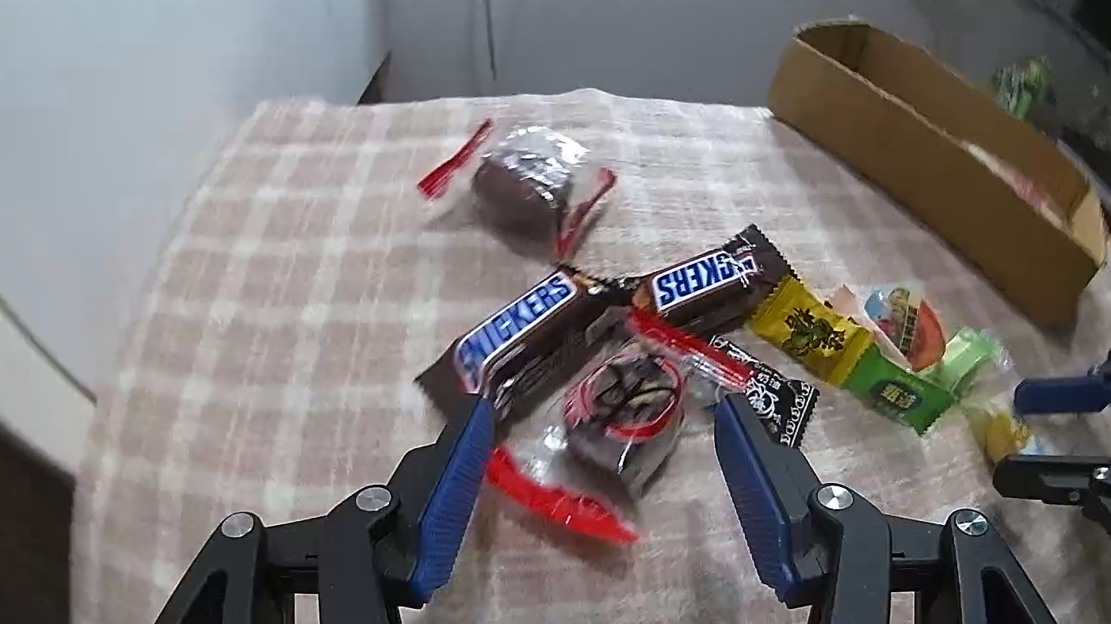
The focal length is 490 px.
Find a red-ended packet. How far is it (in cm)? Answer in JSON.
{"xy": [536, 185], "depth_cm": 19.5}
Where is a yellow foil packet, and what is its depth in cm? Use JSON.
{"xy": [792, 317], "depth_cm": 18.3}
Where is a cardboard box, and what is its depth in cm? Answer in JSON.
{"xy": [875, 100], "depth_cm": 24.1}
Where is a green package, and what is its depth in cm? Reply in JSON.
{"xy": [897, 393], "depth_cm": 16.4}
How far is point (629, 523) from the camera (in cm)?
13.6
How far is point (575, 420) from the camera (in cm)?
13.1
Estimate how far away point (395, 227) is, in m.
0.206
